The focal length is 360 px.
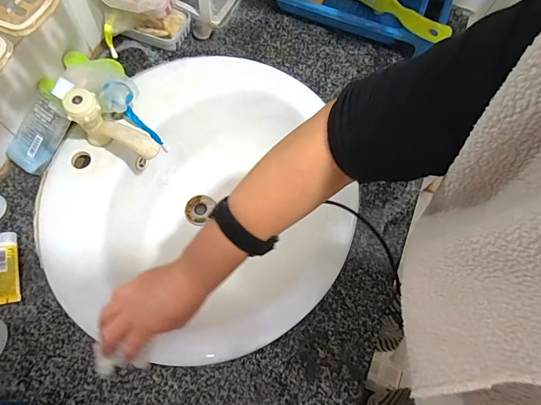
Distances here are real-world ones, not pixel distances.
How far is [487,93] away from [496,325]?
0.151m

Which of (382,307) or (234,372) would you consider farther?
(382,307)

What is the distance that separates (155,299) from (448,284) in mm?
289

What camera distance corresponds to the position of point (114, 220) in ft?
1.719

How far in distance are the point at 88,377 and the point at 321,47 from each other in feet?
2.099

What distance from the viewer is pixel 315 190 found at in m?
0.338

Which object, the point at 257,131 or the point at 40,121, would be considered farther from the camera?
the point at 257,131

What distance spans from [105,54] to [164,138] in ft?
0.634

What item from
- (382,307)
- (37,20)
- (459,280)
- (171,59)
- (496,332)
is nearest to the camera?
(496,332)

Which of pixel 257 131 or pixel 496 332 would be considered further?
pixel 257 131

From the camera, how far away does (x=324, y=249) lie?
20.34 inches

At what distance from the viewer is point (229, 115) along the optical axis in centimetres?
62.3

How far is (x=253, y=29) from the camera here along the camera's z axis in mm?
676

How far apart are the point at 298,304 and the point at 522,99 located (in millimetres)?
372

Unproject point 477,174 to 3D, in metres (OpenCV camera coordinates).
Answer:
(0.131, -0.018, 0.237)

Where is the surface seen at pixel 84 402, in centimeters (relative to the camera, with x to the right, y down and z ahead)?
(-22.7, 24.3, 42.5)

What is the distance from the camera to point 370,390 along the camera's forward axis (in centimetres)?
114.9

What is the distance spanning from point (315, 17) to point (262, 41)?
0.107 meters

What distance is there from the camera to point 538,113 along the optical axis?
0.186 m

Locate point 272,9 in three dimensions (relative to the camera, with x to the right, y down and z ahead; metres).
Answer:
(0.003, -0.371, 0.693)

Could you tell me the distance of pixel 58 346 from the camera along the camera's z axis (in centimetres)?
44.4

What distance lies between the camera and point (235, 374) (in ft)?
1.480

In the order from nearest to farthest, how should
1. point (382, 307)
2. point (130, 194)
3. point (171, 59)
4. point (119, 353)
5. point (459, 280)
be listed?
point (459, 280) < point (119, 353) < point (382, 307) < point (130, 194) < point (171, 59)
